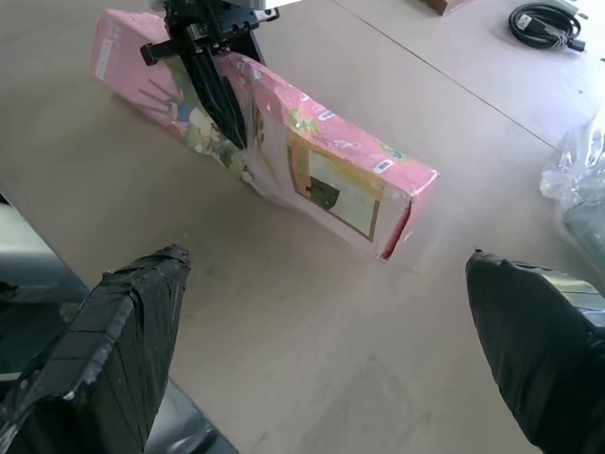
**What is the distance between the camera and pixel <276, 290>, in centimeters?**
28.5cm

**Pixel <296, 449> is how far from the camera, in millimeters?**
240mm

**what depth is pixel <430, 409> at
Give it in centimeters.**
26.1cm

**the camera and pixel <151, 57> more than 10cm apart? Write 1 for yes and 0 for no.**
1

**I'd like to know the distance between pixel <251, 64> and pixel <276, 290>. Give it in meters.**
0.155m

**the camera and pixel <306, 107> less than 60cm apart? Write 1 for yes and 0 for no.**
1

